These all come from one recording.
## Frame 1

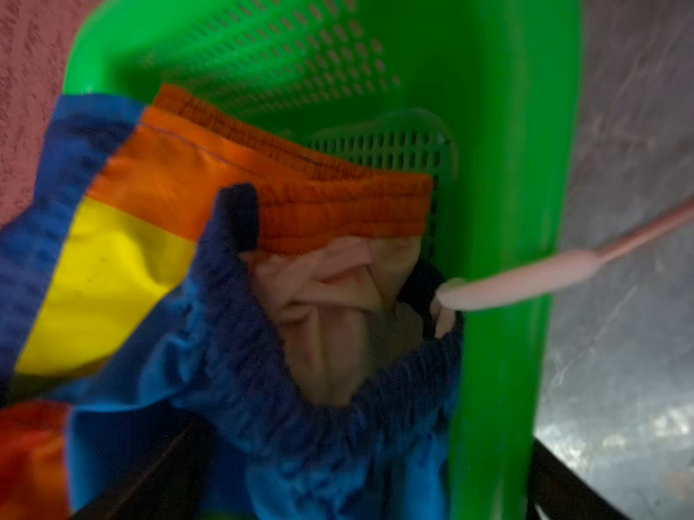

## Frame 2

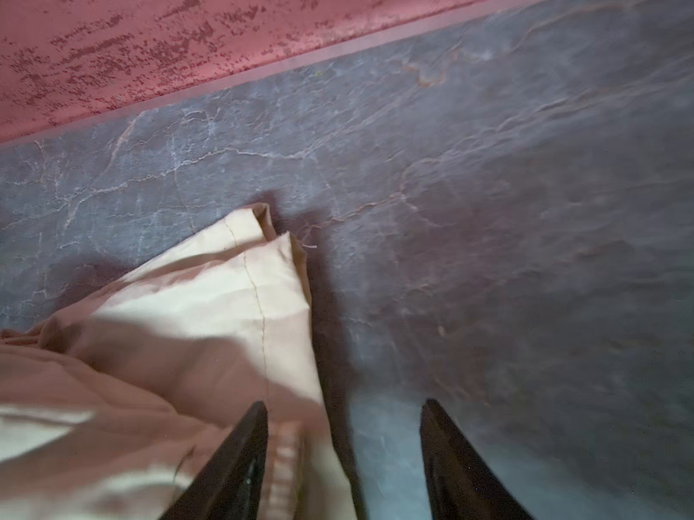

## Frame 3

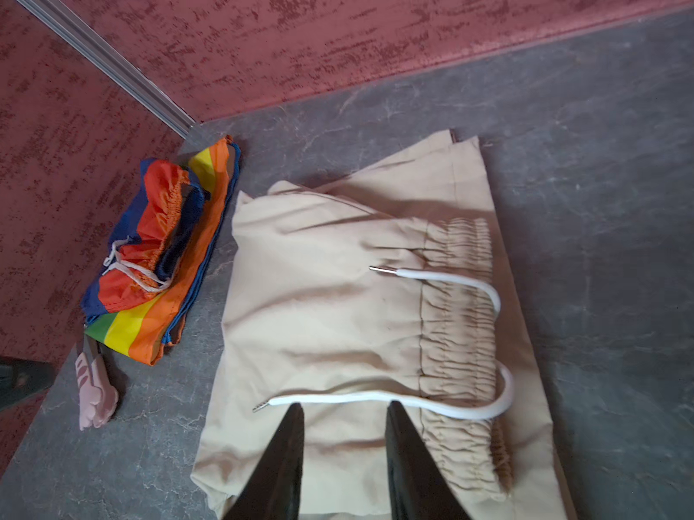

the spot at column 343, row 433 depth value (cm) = 19
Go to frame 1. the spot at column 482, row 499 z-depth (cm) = 7
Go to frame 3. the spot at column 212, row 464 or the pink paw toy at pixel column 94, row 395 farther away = pink paw toy at pixel column 94, row 395
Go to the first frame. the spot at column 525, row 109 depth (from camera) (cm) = 6
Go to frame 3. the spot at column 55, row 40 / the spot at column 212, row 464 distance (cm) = 70
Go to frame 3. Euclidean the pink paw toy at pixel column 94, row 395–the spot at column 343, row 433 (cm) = 37
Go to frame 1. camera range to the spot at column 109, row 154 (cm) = 11
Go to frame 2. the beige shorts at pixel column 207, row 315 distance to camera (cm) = 16
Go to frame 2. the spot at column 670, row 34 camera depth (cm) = 12
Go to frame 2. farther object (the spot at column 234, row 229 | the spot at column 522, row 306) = spot at column 234, row 229
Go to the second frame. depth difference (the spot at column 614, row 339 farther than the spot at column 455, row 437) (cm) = 3
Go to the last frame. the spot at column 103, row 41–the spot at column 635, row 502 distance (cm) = 86
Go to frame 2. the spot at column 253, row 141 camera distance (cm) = 19
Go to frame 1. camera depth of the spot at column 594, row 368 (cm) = 14
